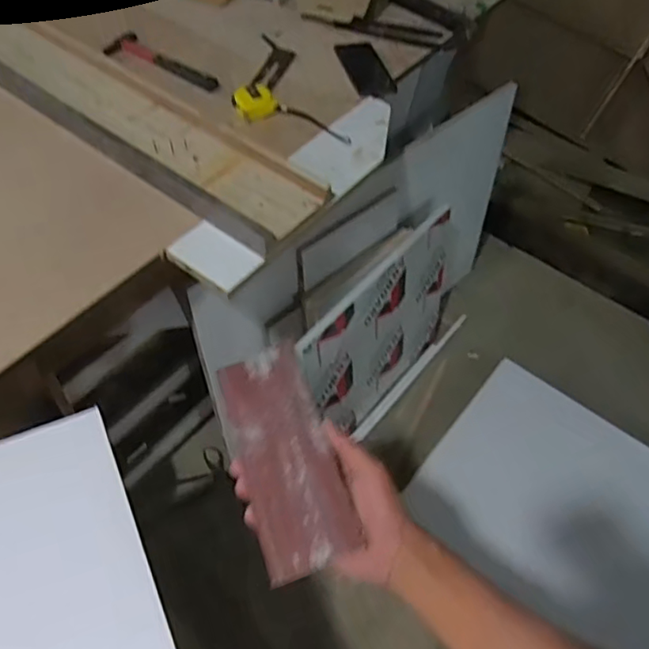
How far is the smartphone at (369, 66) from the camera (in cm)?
118.0
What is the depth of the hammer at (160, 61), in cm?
112.6
